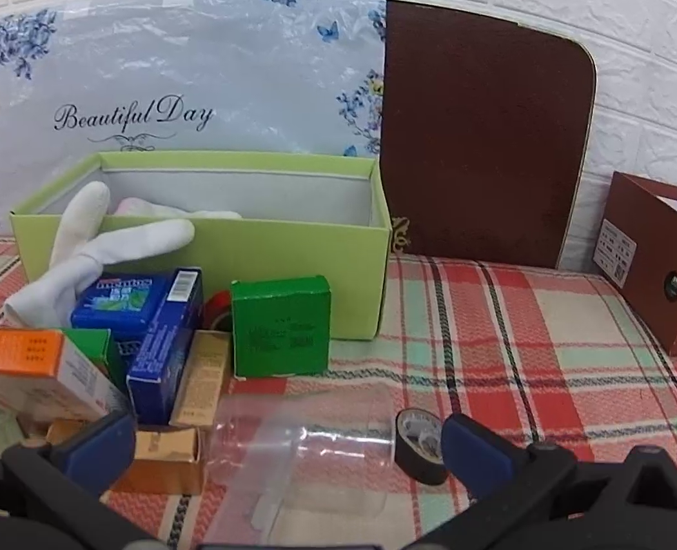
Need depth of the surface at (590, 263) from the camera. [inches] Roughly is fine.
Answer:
20 inches
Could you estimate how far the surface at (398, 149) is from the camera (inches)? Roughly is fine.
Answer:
17 inches
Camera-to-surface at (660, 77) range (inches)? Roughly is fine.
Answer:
16 inches
